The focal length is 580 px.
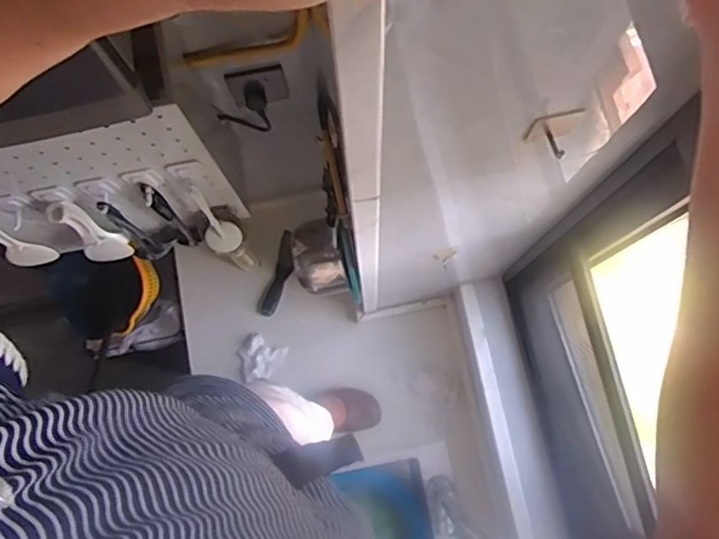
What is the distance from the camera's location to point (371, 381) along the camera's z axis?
1336 millimetres

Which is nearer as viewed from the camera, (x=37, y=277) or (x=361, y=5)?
(x=361, y=5)

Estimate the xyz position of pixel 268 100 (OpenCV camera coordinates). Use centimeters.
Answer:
(-14.8, -27.4, 93.9)

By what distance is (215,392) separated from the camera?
1.742 ft

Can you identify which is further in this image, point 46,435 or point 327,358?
point 327,358

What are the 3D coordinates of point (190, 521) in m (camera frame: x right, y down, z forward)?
(-0.073, 0.109, 0.250)

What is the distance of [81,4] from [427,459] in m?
1.229

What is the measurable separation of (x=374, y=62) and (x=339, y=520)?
1.116ft

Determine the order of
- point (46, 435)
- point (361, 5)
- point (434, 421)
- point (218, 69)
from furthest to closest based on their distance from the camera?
point (434, 421) > point (218, 69) > point (361, 5) > point (46, 435)

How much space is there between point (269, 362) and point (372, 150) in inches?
36.52

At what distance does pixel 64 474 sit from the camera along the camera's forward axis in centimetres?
22.0

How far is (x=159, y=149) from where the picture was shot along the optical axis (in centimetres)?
72.3

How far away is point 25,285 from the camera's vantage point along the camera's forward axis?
4.357 ft

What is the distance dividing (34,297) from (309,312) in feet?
2.095

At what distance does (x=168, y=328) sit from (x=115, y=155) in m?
0.718

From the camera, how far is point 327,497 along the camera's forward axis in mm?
466

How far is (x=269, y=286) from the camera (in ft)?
4.403

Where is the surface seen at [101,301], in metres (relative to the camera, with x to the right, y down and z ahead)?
(-0.629, 0.078, 1.412)

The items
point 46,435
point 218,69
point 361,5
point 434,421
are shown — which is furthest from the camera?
point 434,421

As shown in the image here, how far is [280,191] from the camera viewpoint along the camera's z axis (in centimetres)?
124.8

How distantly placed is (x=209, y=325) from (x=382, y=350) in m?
0.409

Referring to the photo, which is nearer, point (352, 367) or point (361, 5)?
point (361, 5)

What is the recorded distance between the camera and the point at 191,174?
2.593ft
